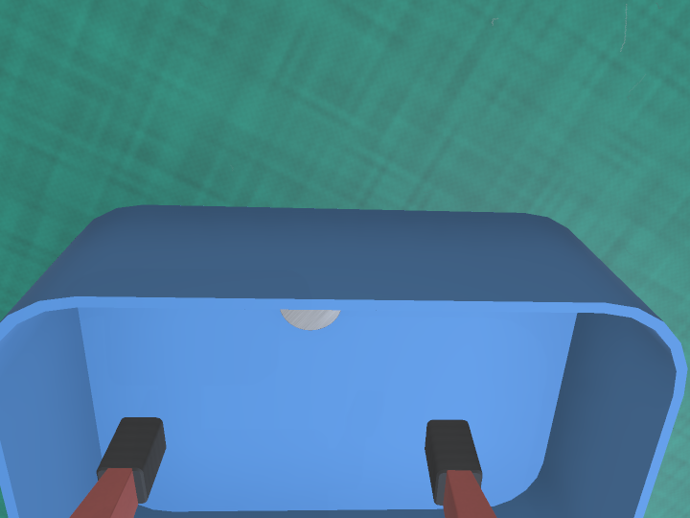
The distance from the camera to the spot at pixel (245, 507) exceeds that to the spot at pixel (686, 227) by 4.2 cm.
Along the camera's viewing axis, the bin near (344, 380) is 24.0 cm out.
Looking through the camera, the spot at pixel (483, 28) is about 19.1 cm away.
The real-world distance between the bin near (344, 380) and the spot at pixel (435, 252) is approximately 8.1 cm.
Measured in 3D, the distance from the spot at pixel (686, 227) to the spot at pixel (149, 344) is 20.2 cm.
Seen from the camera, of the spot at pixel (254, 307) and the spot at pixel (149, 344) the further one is the spot at pixel (149, 344).
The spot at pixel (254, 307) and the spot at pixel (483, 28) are 11.3 cm apart.
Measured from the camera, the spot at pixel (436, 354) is 23.7 cm away.
